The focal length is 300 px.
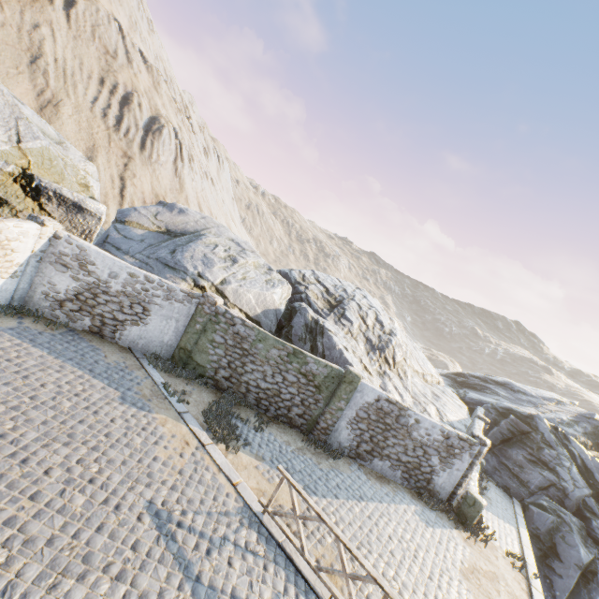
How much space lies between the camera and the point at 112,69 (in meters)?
34.9

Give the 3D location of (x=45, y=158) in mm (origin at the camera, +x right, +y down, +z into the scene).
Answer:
(-10155, -5629, 11969)

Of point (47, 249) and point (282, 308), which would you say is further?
point (282, 308)

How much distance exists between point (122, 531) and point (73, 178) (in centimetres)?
1500

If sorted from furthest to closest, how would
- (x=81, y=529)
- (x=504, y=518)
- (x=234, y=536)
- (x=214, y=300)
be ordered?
1. (x=504, y=518)
2. (x=214, y=300)
3. (x=234, y=536)
4. (x=81, y=529)

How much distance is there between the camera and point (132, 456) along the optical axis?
23.4 ft

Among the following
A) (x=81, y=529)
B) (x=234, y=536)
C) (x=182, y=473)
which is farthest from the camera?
(x=182, y=473)

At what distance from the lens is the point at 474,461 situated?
1198 centimetres

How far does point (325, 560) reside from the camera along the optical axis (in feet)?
23.3

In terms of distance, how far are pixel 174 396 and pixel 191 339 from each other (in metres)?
2.42

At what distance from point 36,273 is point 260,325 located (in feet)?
28.3

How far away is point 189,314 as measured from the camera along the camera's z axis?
1170cm

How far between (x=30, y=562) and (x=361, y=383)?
32.1 feet

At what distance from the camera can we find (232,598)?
5406 millimetres

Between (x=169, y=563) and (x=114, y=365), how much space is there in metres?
6.55

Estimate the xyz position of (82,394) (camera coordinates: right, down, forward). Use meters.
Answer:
(-5.89, 2.58, 8.15)

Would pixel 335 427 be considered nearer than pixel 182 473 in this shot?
No

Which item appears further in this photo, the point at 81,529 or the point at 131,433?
the point at 131,433

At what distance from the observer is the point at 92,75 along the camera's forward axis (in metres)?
31.5

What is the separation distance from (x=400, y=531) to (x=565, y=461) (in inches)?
578

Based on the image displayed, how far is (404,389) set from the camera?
17703 mm

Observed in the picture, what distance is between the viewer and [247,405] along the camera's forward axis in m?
11.9

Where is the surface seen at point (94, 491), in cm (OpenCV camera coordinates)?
(-407, 381, 593)
